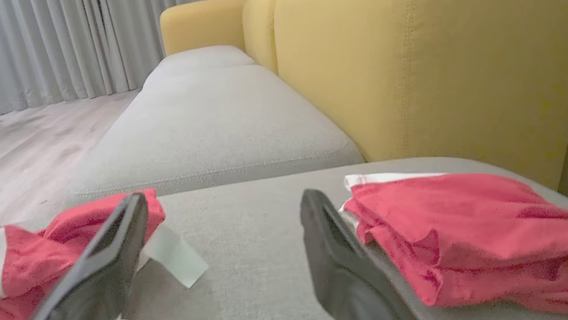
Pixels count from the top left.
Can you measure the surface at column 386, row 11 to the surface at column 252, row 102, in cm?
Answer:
39.9 cm
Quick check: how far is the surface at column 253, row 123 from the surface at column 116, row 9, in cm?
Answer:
328.1 cm
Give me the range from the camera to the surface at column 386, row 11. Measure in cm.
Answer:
61.5 cm
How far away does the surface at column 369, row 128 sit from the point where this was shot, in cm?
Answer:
71.8 cm
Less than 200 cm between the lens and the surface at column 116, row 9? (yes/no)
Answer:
No
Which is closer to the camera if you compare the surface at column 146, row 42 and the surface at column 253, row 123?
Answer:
The surface at column 253, row 123
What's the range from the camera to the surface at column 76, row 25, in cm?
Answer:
331.9 cm
